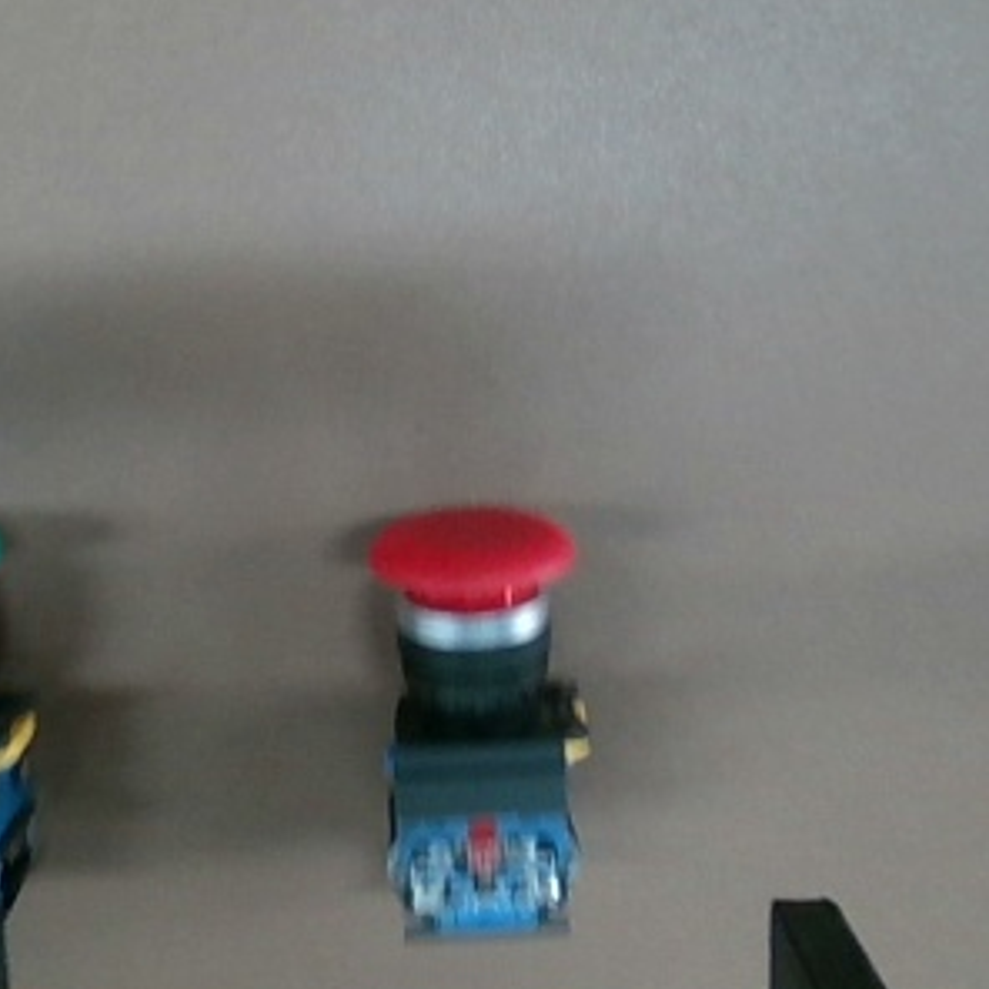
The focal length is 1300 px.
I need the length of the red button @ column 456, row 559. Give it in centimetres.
3.8 centimetres
